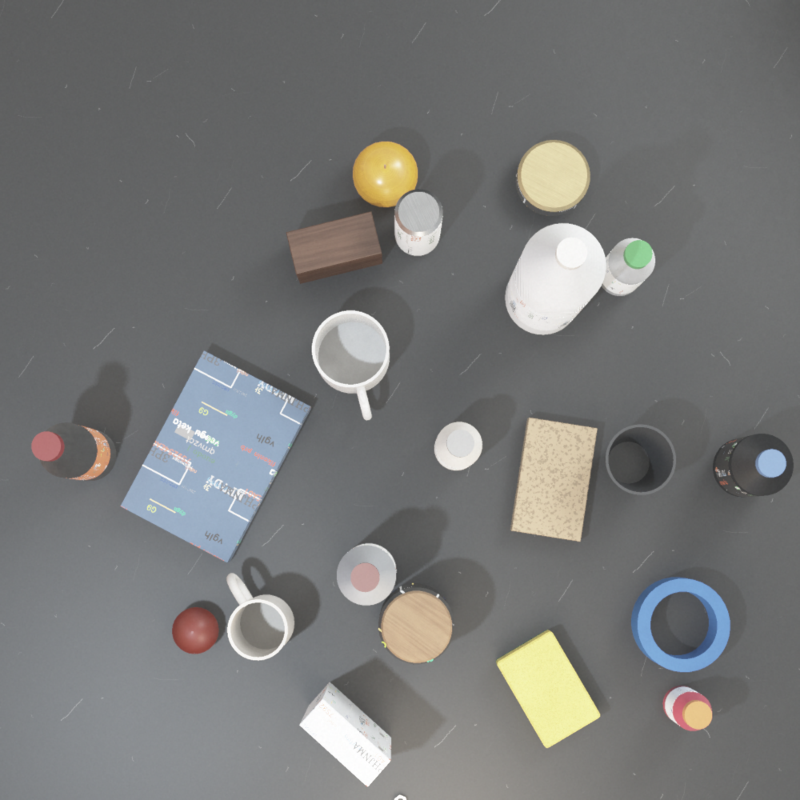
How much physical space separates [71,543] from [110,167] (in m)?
0.45

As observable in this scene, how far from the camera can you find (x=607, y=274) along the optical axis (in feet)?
5.79

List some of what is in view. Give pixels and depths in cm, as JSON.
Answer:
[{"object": "jar", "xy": [416, 624], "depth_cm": 166.6}]

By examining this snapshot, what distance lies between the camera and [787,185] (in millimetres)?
1838

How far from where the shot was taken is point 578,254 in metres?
1.52

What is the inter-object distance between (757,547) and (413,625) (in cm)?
43.1

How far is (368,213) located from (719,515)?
53.9 centimetres

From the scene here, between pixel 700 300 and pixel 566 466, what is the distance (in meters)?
0.26

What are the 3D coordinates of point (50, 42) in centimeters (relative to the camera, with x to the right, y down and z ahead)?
(-41.8, -42.8, 185.1)

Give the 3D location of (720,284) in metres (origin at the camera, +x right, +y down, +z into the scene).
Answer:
(0.378, -0.137, 1.829)

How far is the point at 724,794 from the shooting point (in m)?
1.78

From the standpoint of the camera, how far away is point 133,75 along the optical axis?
6.061 feet

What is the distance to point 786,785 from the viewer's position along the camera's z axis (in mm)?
1785

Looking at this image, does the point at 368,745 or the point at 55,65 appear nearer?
the point at 368,745

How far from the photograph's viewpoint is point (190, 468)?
1.78 metres

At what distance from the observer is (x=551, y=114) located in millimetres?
1844

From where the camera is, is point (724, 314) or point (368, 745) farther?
point (724, 314)
